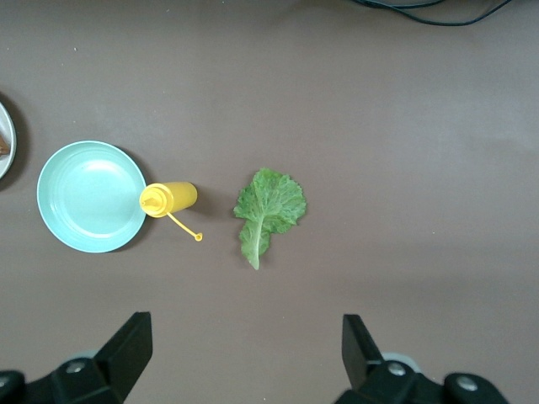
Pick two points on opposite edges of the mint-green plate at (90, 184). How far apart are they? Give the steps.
True size: about 19.9 cm
Opposite edges: (91, 140), (91, 252)
Apparent size = 252 - 140 = 112 px
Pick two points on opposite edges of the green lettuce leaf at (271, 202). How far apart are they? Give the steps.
True size: about 14.0 cm
Opposite edges: (240, 240), (291, 180)
Apparent size = sqrt((291 - 240)^2 + (240 - 180)^2) = 79 px
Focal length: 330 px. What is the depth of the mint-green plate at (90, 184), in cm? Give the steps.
Depth = focal length * true size / apparent size = 330 * 19.9 / 112 = 58.6 cm
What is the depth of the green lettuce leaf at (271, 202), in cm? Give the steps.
Depth = focal length * true size / apparent size = 330 * 14.0 / 79 = 58.5 cm
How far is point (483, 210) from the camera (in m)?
0.580
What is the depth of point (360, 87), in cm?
56.5
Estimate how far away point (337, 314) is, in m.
0.605
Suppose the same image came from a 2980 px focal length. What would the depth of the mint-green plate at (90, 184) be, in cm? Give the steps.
Depth = focal length * true size / apparent size = 2980 * 19.9 / 112 = 529.5 cm
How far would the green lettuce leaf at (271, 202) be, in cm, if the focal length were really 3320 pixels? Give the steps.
Depth = focal length * true size / apparent size = 3320 * 14.0 / 79 = 588.4 cm
